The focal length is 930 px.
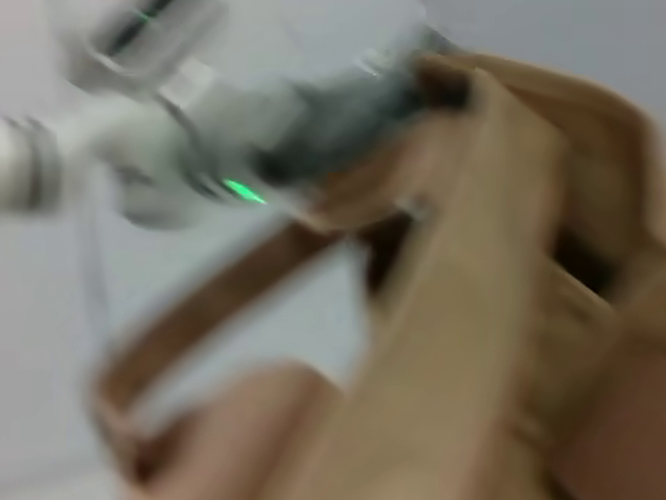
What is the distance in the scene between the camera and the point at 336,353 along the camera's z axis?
3.511 ft

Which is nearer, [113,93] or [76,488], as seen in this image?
[113,93]

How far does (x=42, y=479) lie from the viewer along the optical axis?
94.5 centimetres

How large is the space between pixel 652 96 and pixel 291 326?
46.1 cm

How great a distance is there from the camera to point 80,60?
0.407m

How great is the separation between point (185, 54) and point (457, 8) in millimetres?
657

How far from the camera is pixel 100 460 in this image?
0.968 meters

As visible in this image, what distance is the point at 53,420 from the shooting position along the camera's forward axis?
3.108 feet

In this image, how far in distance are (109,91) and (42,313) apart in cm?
56.2

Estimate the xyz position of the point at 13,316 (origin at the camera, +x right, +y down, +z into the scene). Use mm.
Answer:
(-307, 64, 923)

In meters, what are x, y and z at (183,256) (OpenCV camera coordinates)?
(-0.156, 0.006, 0.987)

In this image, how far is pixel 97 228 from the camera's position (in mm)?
947

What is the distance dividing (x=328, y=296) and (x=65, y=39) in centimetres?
38.5

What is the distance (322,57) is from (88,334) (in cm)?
38.5

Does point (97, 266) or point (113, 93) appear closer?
point (113, 93)

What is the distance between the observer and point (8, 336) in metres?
0.924

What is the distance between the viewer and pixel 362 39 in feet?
3.437

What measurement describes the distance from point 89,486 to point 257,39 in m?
0.485

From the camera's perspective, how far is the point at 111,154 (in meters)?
0.533

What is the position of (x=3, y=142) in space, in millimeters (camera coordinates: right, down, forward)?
(-180, -59, 525)

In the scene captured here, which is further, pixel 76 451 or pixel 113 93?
pixel 76 451
